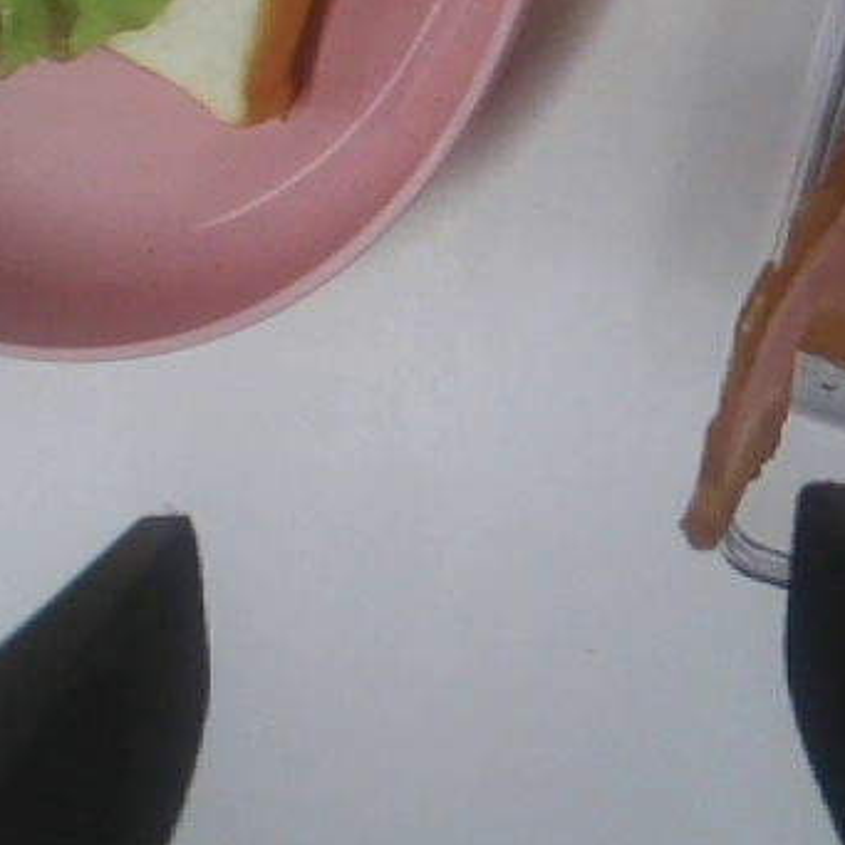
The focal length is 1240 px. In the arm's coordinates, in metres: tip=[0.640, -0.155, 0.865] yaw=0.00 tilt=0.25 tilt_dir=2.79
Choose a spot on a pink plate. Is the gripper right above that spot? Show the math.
Pink plate: at (58, 211)
Where the gripper would land: (610, 267)
Offset right in the image ≈ -0.112 m
Offset up in the image ≈ 0.003 m
Image right, in the arm's axes = (cos(yaw), sin(yaw)) = (cos(0.00), sin(0.00)) = (1.000, 0.000)
Image up, in the arm's axes = (-sin(yaw), cos(yaw)) = (0.000, 1.000)
Move = offset right * image right + offset up * image up = -0.112 * (1.000, 0.000) + 0.003 * (0.000, 1.000) = (-0.112, 0.003) m
Target = tip + move = (0.640, -0.155) + (-0.112, 0.003) = (0.528, -0.152) m
Distance to move = sqrt((-0.112)^2 + 0.003^2) = 0.112 m
Lined up (within 0.02 m)? 0.112 >= 0.02, so no
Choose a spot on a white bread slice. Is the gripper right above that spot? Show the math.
White bread slice: at (229, 33)
Where the gripper would land: (610, 267)
Offset right in the image ≈ -0.065 m
Offset up in the image ≈ 0.042 m
Image right, in the arm's axes = (cos(yaw), sin(yaw)) = (cos(0.00), sin(0.00)) = (1.000, 0.000)
Image up, in the arm's axes = (-sin(yaw), cos(yaw)) = (0.000, 1.000)
Move = offset right * image right + offset up * image up = -0.065 * (1.000, 0.000) + 0.042 * (0.000, 1.000) = (-0.065, 0.042) m
Target = tip + move = (0.640, -0.155) + (-0.065, 0.042) = (0.575, -0.113) m
Distance to move = sqrt((-0.065)^2 + 0.042^2) = 0.077 m
Lined up (within 0.02 m)? 0.077 >= 0.02, so no
